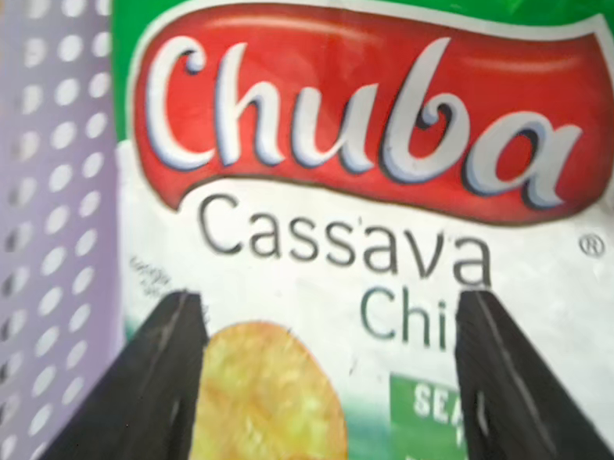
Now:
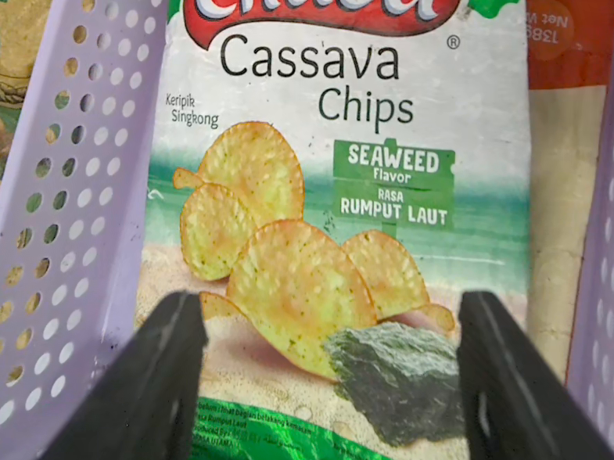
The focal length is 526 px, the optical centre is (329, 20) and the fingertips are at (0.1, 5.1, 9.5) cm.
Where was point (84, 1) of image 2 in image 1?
out of view
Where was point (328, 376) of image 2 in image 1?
out of view
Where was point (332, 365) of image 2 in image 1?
out of view
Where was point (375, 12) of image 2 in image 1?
[450, 189]
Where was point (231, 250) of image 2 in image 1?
out of view
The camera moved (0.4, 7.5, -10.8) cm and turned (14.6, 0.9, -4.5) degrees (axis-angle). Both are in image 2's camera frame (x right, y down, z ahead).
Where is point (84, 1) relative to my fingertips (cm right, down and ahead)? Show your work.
Match in image 1: out of view, so can't triangulate
Depth ≈ 25.5 cm
Right of the camera = (x − centre x) × depth / focal length = (84 − 329) × 25.5 / 526 = -11.9 cm
Down from the camera = (y − centre y) × depth / focal length = (1 − 20) × 25.5 / 526 = -0.9 cm
From the fingertips = (right, down, depth) − fingertips = (-11.9, -0.9, 25.5) − (0.1, 5.1, 9.5) = (-12.0, -6.0, 16.0) cm
Between the fingers? no
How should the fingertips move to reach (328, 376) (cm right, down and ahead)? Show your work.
Match in image 1: out of view, so can't triangulate
Depth ≈ 22.1 cm
Right of the camera ≈ 0.0 cm
Down from the camera ≈ 14.0 cm
From the fingertips = (right, down, depth) − fingertips = (0.0, 14.0, 22.1) − (0.1, 5.1, 9.5) = (-0.1, 8.9, 12.6) cm
Between the fingers? no
